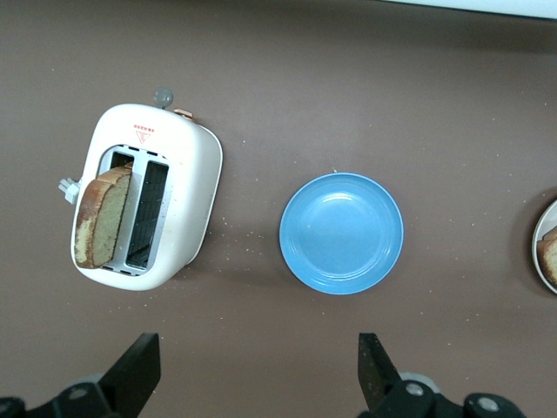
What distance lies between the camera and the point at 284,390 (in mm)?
593

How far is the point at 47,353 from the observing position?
57.7 centimetres

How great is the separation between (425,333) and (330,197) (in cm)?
29.4

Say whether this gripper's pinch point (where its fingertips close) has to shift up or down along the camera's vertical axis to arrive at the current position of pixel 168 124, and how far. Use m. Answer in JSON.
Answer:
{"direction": "up", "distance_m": 0.162}

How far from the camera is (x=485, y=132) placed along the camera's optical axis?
0.55m

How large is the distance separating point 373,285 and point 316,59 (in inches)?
14.70

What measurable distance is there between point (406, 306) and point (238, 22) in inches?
21.41

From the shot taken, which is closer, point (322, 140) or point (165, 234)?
point (165, 234)

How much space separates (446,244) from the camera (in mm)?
570

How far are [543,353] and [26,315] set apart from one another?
902 millimetres

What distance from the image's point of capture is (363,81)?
0.54 m

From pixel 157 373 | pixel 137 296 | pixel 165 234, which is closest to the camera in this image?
pixel 157 373

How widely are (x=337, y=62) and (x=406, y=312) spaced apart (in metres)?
0.43

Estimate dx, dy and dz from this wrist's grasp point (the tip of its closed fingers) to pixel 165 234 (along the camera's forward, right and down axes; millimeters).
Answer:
(230, -125, -37)

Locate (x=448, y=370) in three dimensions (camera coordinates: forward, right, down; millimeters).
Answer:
(594, 297, 280)

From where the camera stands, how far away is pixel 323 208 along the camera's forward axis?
1.804 feet

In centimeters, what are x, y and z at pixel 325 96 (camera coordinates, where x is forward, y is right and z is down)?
(54.0, 7.1, -18.7)

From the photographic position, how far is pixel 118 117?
1.247 feet

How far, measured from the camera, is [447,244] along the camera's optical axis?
57.0 cm

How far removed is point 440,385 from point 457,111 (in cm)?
47.5

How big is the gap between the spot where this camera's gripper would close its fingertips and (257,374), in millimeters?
480

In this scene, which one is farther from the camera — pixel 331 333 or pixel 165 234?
pixel 331 333

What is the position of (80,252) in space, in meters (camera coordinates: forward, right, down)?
(0.335, -0.202, 0.039)

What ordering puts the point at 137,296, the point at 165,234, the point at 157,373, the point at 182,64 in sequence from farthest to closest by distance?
the point at 137,296, the point at 182,64, the point at 165,234, the point at 157,373

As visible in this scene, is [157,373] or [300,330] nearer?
[157,373]

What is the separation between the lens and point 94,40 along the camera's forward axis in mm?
524

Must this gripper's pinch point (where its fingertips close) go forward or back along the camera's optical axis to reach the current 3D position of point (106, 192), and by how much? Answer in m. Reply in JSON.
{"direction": "forward", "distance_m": 0.173}
